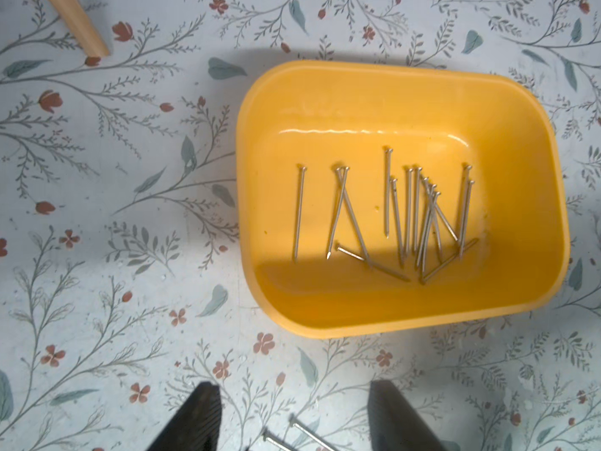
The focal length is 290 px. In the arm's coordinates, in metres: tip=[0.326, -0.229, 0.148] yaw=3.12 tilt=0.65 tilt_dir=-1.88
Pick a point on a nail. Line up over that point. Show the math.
Nail: pixel (295, 424)
Where the gripper would land: (255, 329)
Error right in the image ≈ 0.032 m
Error up in the image ≈ -0.067 m
Image right, in the arm's axes = (cos(yaw), sin(yaw)) = (cos(3.12), sin(3.12)) = (-1.000, 0.022)
Image up, in the arm's axes = (-sin(yaw), cos(yaw)) = (-0.022, -1.000)
Move = error right × image right + error up × image up = 0.032 × (-1.000, 0.022) + (-0.067) × (-0.022, -1.000) = (-0.031, 0.068) m
New position = tip + move = (0.326, -0.229) + (-0.031, 0.068) = (0.295, -0.161) m
Length of the move = √((-0.031)² + 0.068²) = 0.075 m
Lined up already (within 0.02 m)? 0.075 ≥ 0.02, so no
